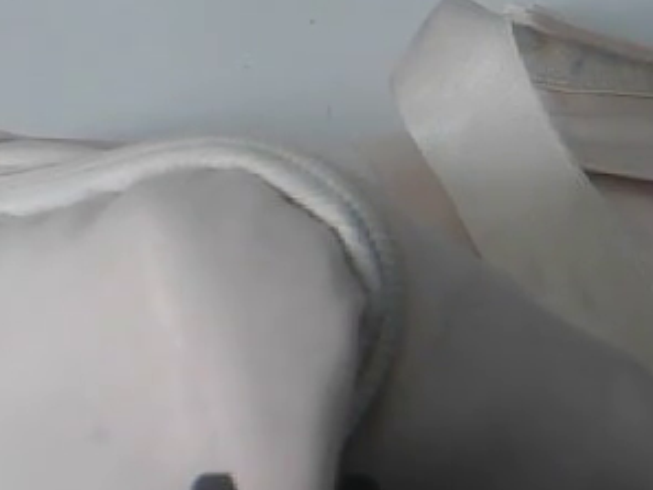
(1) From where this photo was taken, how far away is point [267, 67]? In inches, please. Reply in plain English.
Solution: About 13.2 inches from the camera.
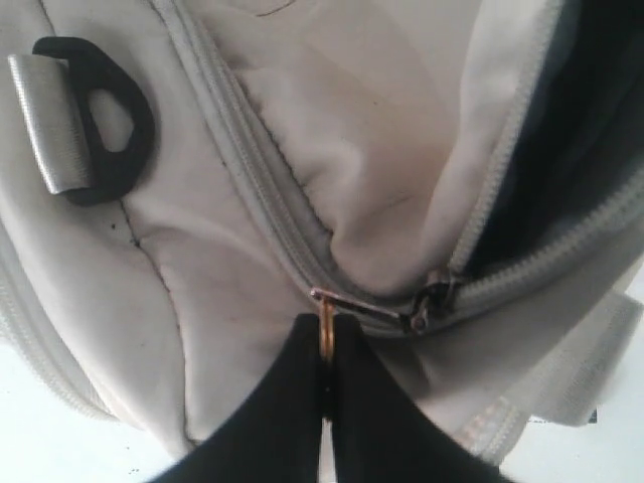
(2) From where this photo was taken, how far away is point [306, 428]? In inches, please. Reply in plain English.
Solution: About 2.8 inches from the camera.
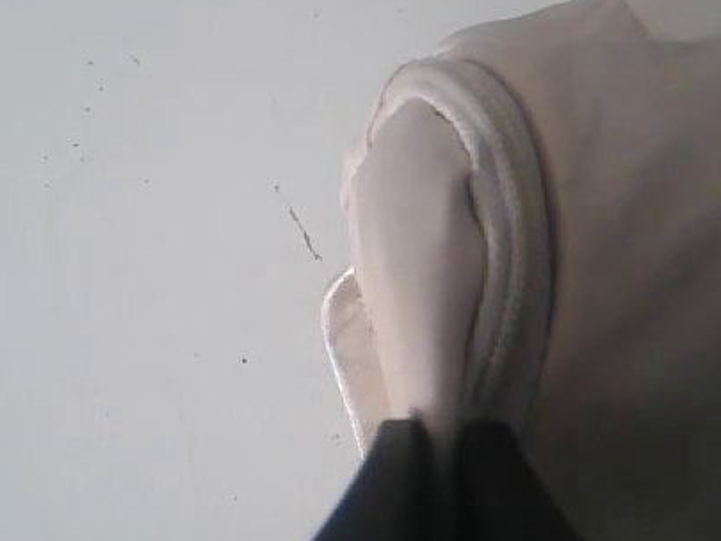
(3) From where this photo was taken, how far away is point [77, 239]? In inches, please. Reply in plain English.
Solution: About 16.9 inches from the camera.
